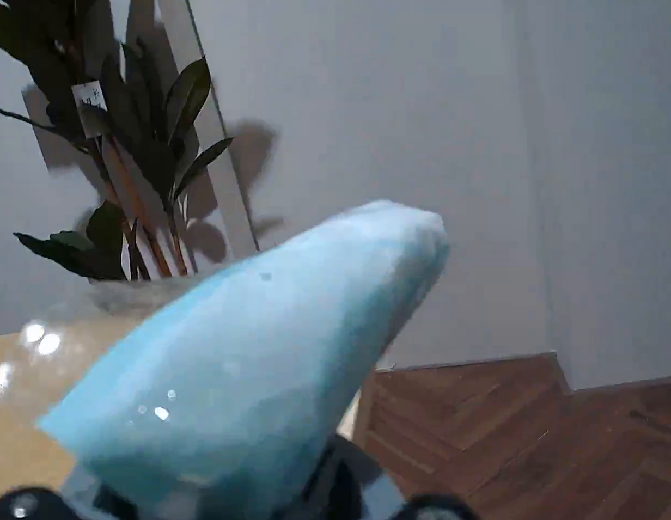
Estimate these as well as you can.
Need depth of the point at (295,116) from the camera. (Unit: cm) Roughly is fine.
146cm from the camera.
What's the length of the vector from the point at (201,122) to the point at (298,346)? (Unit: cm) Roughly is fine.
It's about 141cm.
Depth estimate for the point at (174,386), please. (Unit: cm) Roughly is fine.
Roughly 8cm from the viewpoint.
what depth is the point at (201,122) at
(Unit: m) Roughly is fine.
The point at (201,122) sits about 1.39m away.
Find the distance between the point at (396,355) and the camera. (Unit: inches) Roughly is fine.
Approximately 66in.
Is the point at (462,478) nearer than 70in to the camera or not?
Yes.
